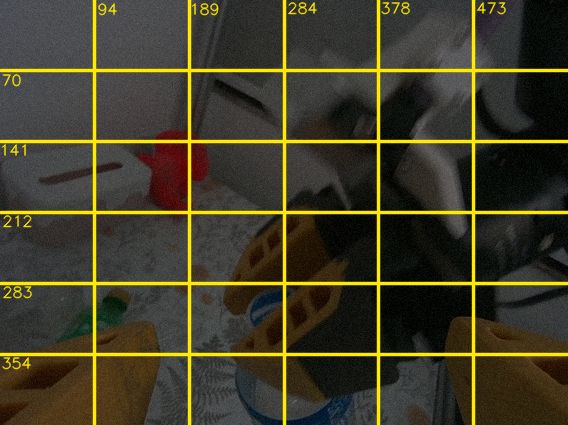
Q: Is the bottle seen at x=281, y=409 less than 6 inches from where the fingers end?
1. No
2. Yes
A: 2. Yes
